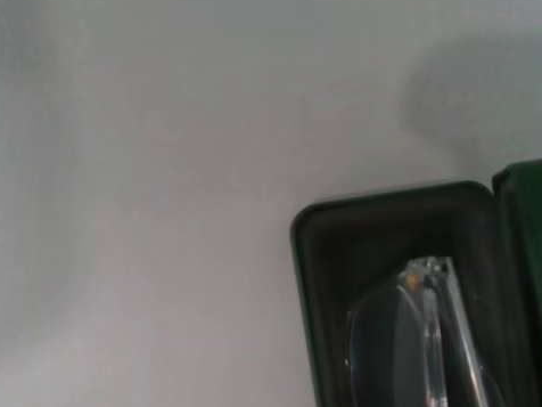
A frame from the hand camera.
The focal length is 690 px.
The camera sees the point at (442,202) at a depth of 22.0 centimeters.
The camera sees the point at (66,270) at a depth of 23.1 centimeters.
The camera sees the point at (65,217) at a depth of 23.3 centimeters.
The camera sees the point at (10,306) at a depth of 22.9 centimeters.
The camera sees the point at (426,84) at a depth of 23.9 centimeters.
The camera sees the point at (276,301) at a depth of 23.3 centimeters.
